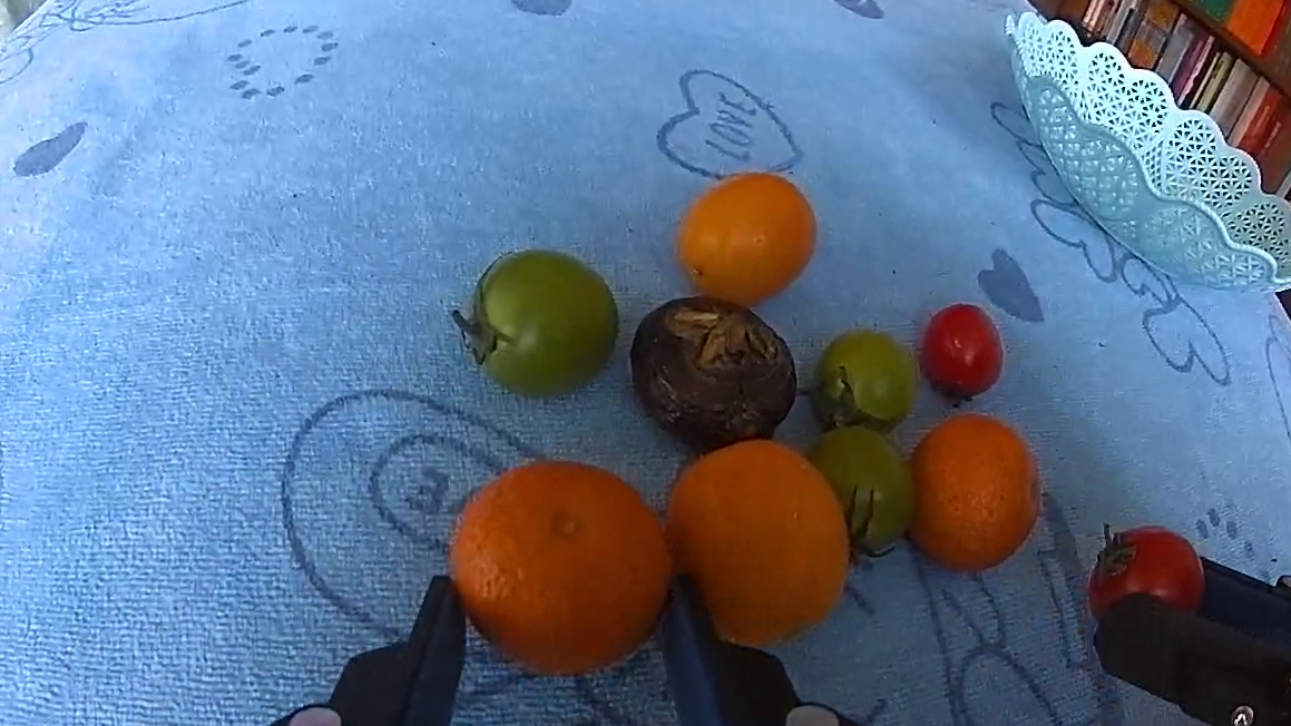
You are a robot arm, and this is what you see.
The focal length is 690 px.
in the picture, is the blue towel at <134, 420> down or up relative to the orange at <560, 556>? -> up
which direction does the blue towel at <134, 420> need to be dragged to reach the orange at <560, 556>, right or left? -> right
Quick check: is the orange at <560, 556> more than 2 cm wide? (yes/no) -> yes
